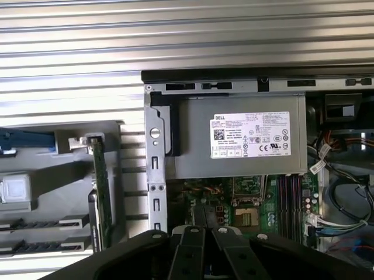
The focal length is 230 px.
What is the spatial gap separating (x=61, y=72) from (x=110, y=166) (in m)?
0.173

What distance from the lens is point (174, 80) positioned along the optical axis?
0.684ft

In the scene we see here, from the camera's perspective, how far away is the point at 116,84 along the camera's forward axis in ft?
1.220

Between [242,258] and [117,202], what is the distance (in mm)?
319

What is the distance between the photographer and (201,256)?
8.8 cm

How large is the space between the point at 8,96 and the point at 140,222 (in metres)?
0.298

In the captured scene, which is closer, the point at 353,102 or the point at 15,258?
the point at 353,102

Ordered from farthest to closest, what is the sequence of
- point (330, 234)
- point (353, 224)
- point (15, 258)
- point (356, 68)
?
point (15, 258) > point (330, 234) > point (353, 224) > point (356, 68)

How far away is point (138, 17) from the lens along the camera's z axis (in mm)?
369

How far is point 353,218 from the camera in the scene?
1.176ft

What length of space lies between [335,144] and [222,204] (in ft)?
0.643

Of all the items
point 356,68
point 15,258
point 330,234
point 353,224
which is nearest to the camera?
point 356,68

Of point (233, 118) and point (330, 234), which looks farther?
point (330, 234)

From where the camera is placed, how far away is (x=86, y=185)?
1.204ft

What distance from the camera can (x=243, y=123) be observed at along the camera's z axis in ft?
0.725

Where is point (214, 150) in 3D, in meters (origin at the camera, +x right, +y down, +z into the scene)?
(0.026, 0.008, 0.221)

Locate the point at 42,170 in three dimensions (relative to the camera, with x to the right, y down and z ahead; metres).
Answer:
(-0.167, 0.032, 0.263)

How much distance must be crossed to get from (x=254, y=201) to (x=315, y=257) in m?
0.286

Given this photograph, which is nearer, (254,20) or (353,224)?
(353,224)

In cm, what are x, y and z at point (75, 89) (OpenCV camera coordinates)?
(-18.1, -8.6, 37.2)

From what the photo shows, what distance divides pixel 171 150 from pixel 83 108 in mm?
234

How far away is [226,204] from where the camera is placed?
0.365 metres

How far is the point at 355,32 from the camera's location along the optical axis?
367mm
